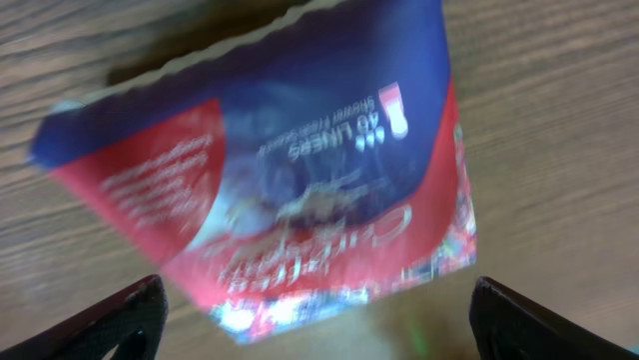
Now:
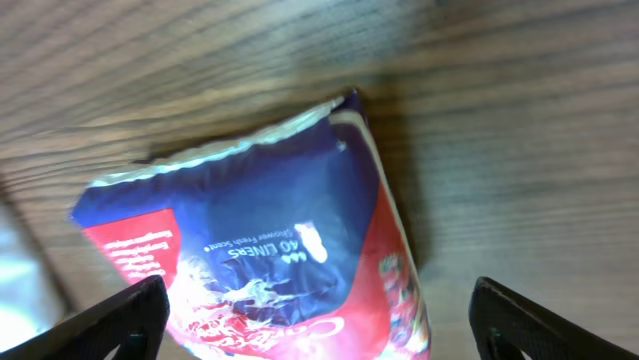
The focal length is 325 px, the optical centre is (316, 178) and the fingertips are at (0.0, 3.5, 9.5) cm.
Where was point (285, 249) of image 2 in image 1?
[362, 128]
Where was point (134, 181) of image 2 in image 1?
[127, 91]
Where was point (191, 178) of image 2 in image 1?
[222, 66]
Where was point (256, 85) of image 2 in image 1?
out of view
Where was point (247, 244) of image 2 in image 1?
[315, 131]
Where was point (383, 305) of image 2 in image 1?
[454, 181]
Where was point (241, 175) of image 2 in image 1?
[297, 48]
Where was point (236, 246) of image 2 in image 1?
[301, 137]
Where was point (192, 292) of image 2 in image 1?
[236, 220]
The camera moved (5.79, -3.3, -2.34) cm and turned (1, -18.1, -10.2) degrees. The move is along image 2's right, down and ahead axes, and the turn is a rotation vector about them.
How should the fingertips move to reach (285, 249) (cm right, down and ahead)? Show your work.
In image 1: (362, 128)
Lens distortion: small
Corrected for the turn = (362, 128) rotated by (-1, 18.1, 10.2) degrees = (484, 148)
Shift in x = 484 − 285 = 199 px
Pixels from centre = 484 − 316 = 168 px
Depth = (focal length × move right − pixels from centre × move ahead) ÷ shift = (325 × 5.79 − 168 × (-2.34)) ÷ 199 = (1881.75 − (-393.12)) ÷ 199 = 2274.87 ÷ 199 = 11.4 cm
Right of the camera = (x − centre x) × depth ÷ focal length = (285 − 316) × 11.4 ÷ 325 = -1.1 cm
Down from the camera = (y − centre y) × depth ÷ focal length = (249 − 178) × 11.4 ÷ 325 = 2.5 cm
From the fingertips = (right, down, depth) − fingertips = (-1.1, 2.5, 11.4) − (0.0, 3.5, 9.5) = (-1.1, -1.0, 1.9) cm
Between the fingers? no
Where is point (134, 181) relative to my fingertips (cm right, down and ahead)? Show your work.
In image 1: (127, 91)
Lens distortion: small
Corrected for the turn = (127, 91) rotated by (-1, 18.1, 10.2) degrees = (262, 86)
Shift in x = 262 − 134 = 128 px
Pixels from centre = 262 − 316 = -54 px
Depth = (focal length × move right − pixels from centre × move ahead) ÷ shift = (325 × 5.79 − (-54) × (-2.34)) ÷ 128 = (1881.75 − 126.36) ÷ 128 = 1755.39 ÷ 128 = 13.7 cm
Right of the camera = (x − centre x) × depth ÷ focal length = (134 − 316) × 13.7 ÷ 325 = -7.7 cm
Down from the camera = (y − centre y) × depth ÷ focal length = (181 − 178) × 13.7 ÷ 325 = 0.1 cm
From the fingertips = (right, down, depth) − fingertips = (-7.7, 0.1, 13.7) − (0.0, 3.5, 9.5) = (-7.7, -3.4, 4.2) cm
Between the fingers? no
